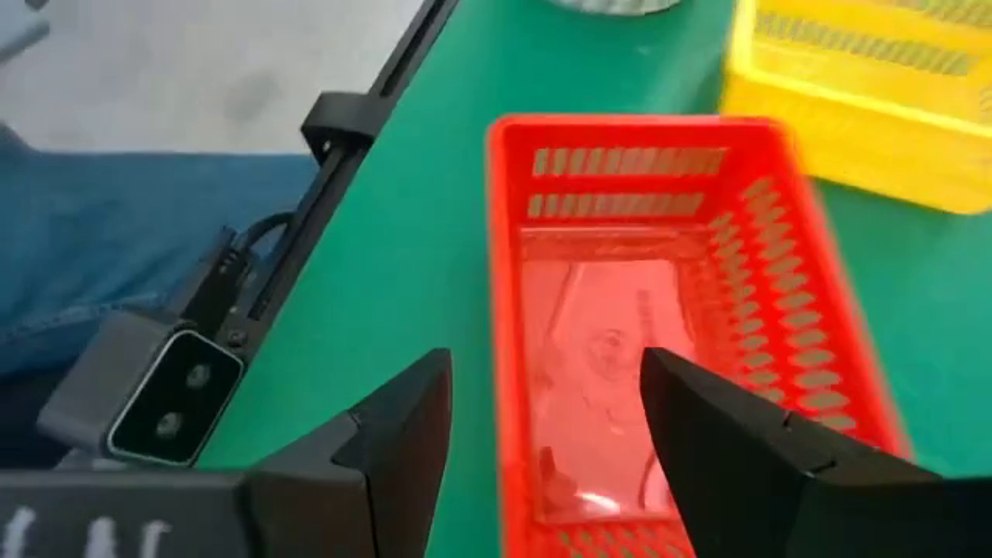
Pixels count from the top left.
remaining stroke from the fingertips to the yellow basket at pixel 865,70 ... 20.3 centimeters
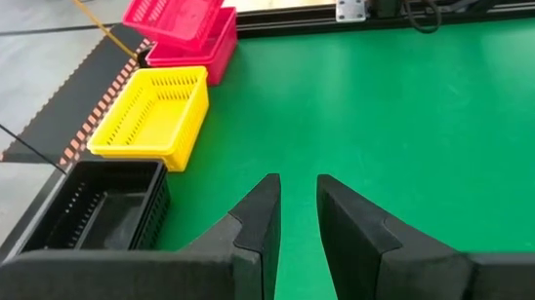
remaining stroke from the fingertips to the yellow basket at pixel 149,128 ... 34.1 centimeters
